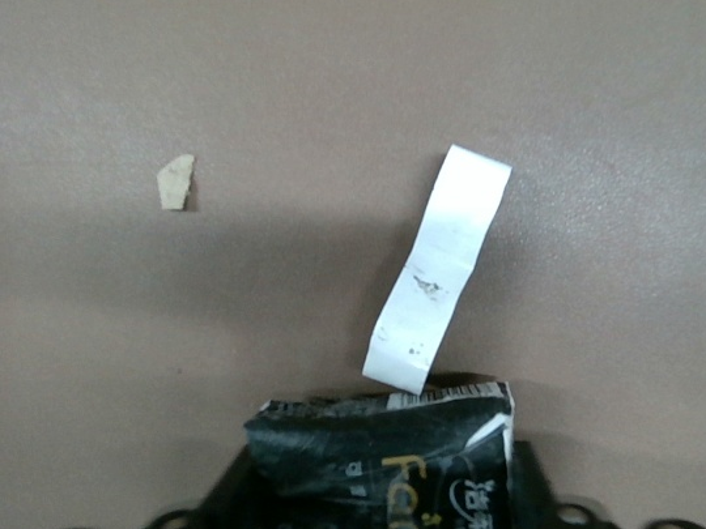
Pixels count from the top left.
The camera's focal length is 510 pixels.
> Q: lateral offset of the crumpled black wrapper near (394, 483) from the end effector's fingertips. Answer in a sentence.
Measured sideways from the fingers, the position of the crumpled black wrapper near (394, 483) is 3 millimetres to the right.
